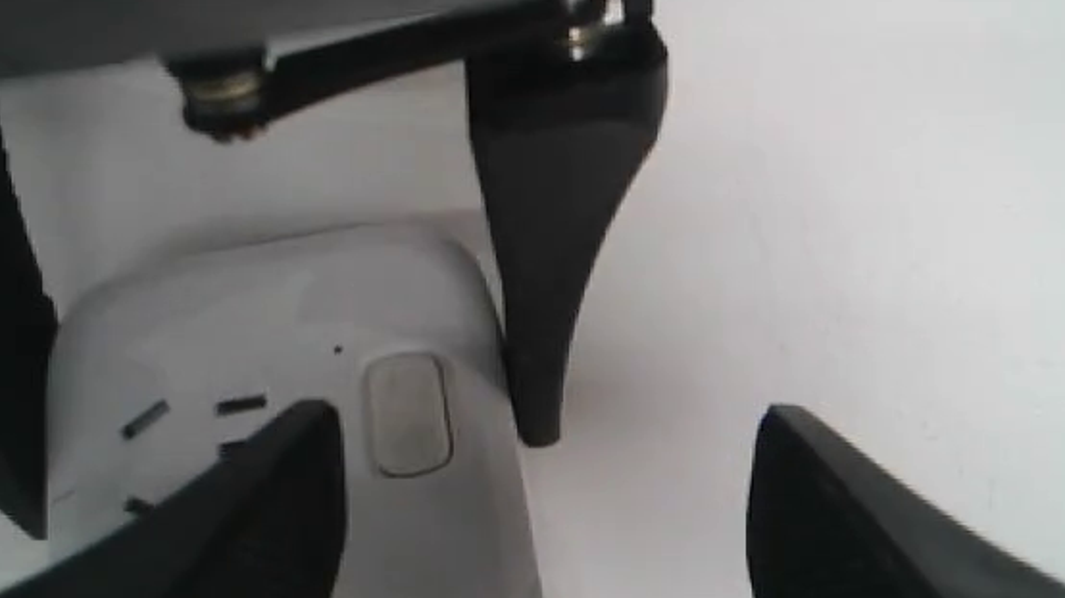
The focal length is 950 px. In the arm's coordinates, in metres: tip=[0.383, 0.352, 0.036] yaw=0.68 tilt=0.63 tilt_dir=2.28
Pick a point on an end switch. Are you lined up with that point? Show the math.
End switch: at (408, 416)
Spot straight below the gripper: (545, 521)
Offset right in the picture ≈ -0.022 m
Offset up in the picture ≈ 0.015 m
Picture right, in the arm's axes = (cos(yaw), sin(yaw)) = (cos(0.68), sin(0.68)) = (0.778, 0.629)
Picture up, in the arm's axes = (-sin(yaw), cos(yaw)) = (-0.629, 0.778)
Move = offset right × picture right + offset up × picture up = -0.022 × (0.778, 0.629) + 0.015 × (-0.629, 0.778) = (-0.027, -0.002) m
New position = tip + move = (0.383, 0.352) + (-0.027, -0.002) = (0.356, 0.350) m
Distance to move = √((-0.027)² + (-0.002)²) = 0.027 m
Lined up (within 0.02 m)? 0.027 ≥ 0.02, so no
